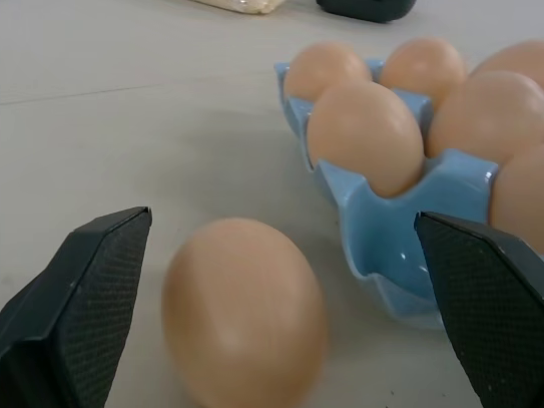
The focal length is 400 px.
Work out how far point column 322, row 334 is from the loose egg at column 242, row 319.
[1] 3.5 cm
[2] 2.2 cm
2

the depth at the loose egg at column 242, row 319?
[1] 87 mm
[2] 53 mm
1

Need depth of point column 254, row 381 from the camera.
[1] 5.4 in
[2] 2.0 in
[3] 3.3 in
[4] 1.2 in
3

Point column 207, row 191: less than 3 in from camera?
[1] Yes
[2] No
2

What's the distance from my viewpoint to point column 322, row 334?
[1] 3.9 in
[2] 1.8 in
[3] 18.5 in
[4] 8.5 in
1

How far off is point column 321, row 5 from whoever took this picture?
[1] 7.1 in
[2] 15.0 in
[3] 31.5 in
2

